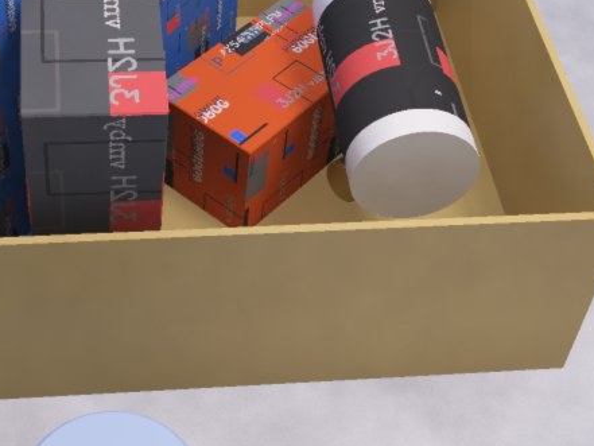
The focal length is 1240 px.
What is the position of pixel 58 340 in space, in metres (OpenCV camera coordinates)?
(-0.115, 0.057, 0.592)

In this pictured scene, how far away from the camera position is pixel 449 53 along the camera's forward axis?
2.727 ft

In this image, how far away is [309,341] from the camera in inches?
24.44

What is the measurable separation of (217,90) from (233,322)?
149 mm

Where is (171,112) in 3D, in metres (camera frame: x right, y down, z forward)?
(-0.069, -0.061, 0.681)

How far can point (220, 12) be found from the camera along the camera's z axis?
74.0cm

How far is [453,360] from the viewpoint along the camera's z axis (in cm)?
65.1

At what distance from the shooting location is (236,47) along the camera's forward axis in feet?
2.332

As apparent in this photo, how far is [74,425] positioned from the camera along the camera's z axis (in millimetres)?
487

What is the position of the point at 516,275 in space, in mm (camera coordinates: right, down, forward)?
(105, 25, 603)

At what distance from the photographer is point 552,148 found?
0.657 metres

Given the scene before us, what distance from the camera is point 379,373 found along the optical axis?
0.651 m

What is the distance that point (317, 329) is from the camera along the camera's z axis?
0.614m
